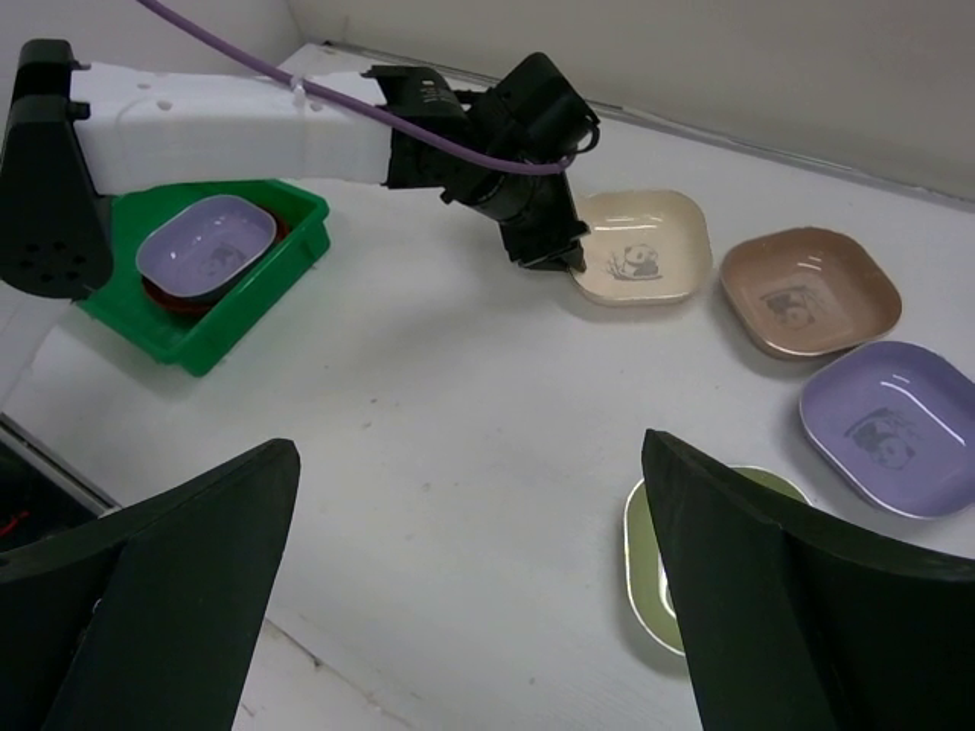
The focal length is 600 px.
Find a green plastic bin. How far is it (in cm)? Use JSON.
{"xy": [230, 326], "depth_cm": 62.6}
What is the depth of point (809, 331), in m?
0.568
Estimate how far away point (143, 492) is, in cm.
56.5
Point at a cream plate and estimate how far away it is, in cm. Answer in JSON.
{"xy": [643, 248], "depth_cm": 65.2}
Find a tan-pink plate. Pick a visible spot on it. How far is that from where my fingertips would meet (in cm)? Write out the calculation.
Where the fingertips would meet: at (469, 448), depth ~ 14.9 cm
Tan-pink plate: at (808, 291), depth ~ 59.3 cm
Forward = object depth - fingertip depth = 59.3 - 14.9 = 44.4 cm
Right of the fingertips ~ 32.0 cm
Down from the fingertips ~ -9.7 cm
Straight-line distance = sqrt(forward**2 + right**2 + down**2) = sqrt(44.4**2 + 32.0**2 + (-9.7)**2) = 55.6 cm
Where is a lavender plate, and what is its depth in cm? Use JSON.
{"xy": [891, 428], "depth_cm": 50.8}
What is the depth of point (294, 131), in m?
0.375
